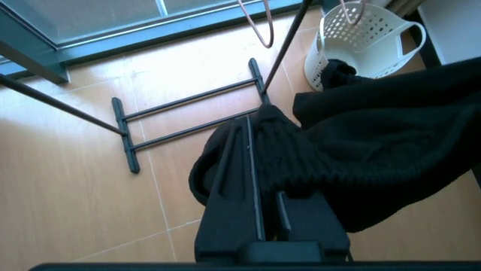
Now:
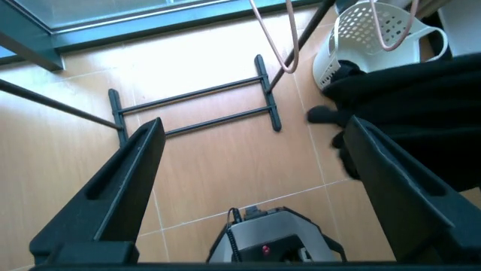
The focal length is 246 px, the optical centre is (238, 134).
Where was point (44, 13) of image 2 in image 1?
[50, 31]
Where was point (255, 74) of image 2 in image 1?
[250, 77]
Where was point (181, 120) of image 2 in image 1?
[181, 123]
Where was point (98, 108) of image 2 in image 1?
[102, 116]
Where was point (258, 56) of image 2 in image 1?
[252, 59]
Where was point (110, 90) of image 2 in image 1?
[113, 99]
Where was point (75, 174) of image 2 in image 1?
[82, 180]
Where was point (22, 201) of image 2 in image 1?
[32, 209]
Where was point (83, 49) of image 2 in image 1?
[86, 62]
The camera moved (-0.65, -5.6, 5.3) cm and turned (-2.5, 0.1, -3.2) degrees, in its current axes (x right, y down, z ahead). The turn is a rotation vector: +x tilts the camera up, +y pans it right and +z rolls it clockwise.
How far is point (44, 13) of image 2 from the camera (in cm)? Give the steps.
Same point in image 1: (50, 31)
Lens distortion: small
Corrected for the turn = (50, 31) rotated by (2.5, -0.1, 3.2) degrees = (52, 7)
Shift in x = 52 − 44 = 8 px, too small to triangulate
Estimated depth ≈ 107.0 cm
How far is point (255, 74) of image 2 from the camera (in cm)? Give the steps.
Same point in image 1: (250, 77)
Lens distortion: small
Corrected for the turn = (250, 77) rotated by (2.5, -0.1, 3.2) degrees = (253, 66)
Shift in y = 66 − 74 = -8 px, too small to triangulate
Estimated depth ≈ 124.0 cm
